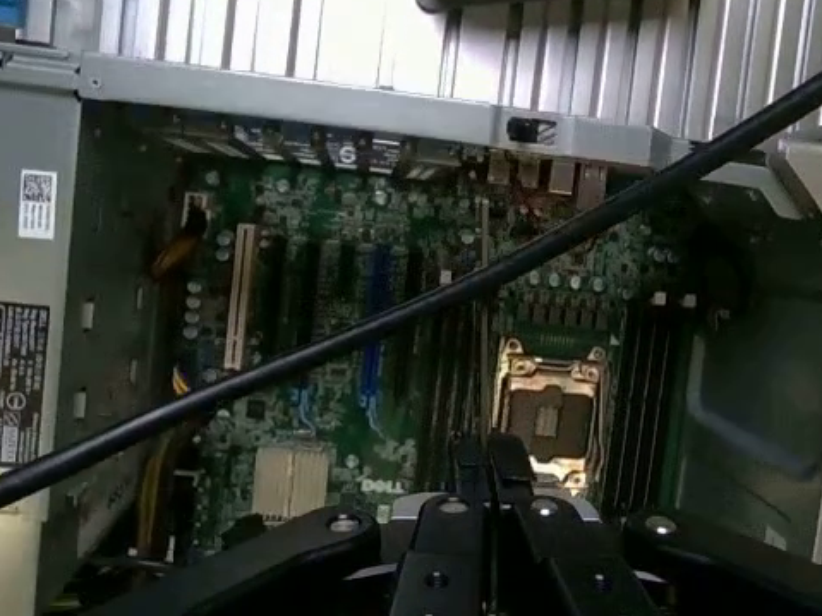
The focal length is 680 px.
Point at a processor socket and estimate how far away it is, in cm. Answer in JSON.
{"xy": [546, 398], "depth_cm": 43.1}
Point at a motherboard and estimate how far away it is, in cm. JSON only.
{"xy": [306, 253], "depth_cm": 41.0}
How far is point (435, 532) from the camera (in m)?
0.104
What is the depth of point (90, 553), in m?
0.321
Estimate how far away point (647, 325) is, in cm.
43.5
